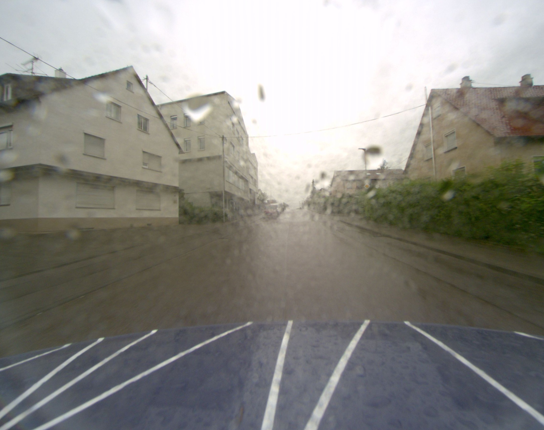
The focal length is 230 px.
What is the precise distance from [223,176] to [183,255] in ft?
48.9

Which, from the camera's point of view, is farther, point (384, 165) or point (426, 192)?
point (384, 165)

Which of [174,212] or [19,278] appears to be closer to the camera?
[19,278]

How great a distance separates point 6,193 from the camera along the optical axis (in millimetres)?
13565

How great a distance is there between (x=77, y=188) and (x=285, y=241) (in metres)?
12.7

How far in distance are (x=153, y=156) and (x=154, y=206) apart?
4.15 metres

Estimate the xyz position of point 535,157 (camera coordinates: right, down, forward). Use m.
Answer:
(13.75, -3.00, 10.57)

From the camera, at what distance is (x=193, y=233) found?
14204 millimetres

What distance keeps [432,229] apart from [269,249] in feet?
24.1

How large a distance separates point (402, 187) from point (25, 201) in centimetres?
2021

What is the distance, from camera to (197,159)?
27594 mm

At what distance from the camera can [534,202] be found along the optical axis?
525cm

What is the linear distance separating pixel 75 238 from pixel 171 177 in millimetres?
10023

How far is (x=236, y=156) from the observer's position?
33.2 m

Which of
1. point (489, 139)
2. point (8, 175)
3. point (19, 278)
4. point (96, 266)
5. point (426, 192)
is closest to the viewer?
point (19, 278)

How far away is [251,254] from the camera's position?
8131mm

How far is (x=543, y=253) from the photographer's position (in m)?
5.18

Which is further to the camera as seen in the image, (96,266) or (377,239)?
(377,239)

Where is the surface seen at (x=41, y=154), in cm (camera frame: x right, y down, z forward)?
(-1179, -313, 1267)

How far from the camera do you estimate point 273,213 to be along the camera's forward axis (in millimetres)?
28116

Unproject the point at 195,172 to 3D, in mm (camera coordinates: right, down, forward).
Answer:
(-8955, -5111, 27882)

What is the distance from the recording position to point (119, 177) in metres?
16.4

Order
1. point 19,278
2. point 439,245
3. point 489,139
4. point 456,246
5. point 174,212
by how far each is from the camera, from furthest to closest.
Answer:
point 174,212 > point 489,139 > point 439,245 > point 456,246 > point 19,278
